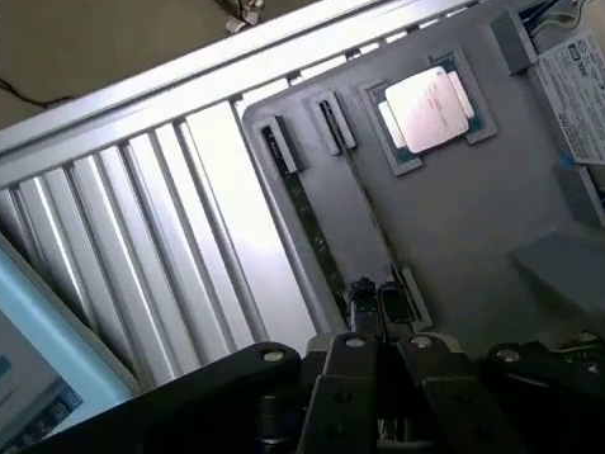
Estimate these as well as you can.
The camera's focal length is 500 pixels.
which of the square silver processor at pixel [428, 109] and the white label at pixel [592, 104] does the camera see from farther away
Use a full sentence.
Between the square silver processor at pixel [428, 109] and the white label at pixel [592, 104], the greater distance from the camera belongs to the square silver processor.
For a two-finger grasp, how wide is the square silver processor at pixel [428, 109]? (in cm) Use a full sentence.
Side to side, the width of the square silver processor at pixel [428, 109] is about 4.9 cm.
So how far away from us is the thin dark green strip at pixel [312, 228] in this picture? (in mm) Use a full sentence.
The depth of the thin dark green strip at pixel [312, 228] is 291 mm.
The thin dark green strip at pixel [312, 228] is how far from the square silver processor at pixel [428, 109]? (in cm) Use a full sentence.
Taking depth into account, the square silver processor at pixel [428, 109] and the thin dark green strip at pixel [312, 228] are 9.6 cm apart.
